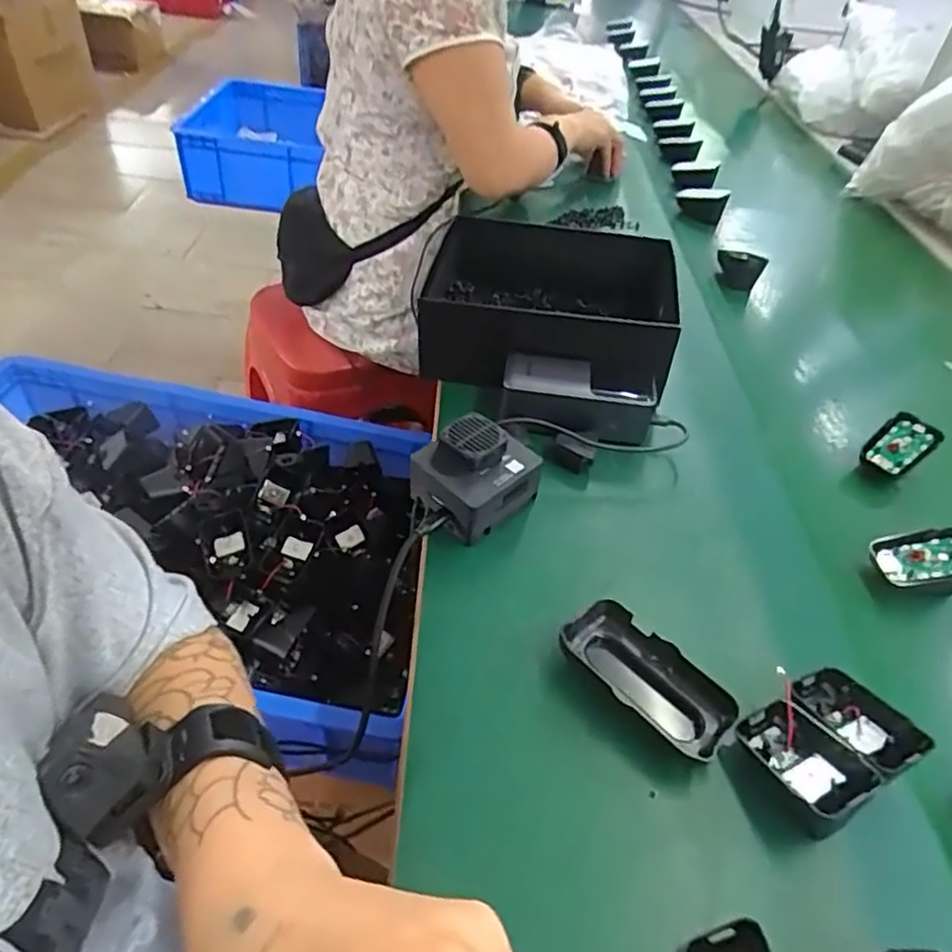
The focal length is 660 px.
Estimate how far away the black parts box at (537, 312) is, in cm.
65.8
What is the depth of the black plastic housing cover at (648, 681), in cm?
41.5
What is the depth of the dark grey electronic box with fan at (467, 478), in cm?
50.9
